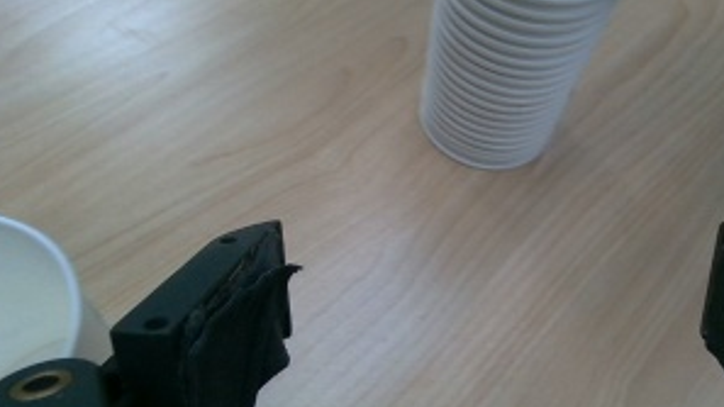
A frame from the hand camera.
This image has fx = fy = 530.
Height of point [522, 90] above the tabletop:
56 millimetres
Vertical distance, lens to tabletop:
212 millimetres
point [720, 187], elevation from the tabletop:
0 millimetres
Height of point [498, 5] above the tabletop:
91 millimetres
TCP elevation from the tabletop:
113 millimetres
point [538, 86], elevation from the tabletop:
59 millimetres
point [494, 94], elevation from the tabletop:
51 millimetres
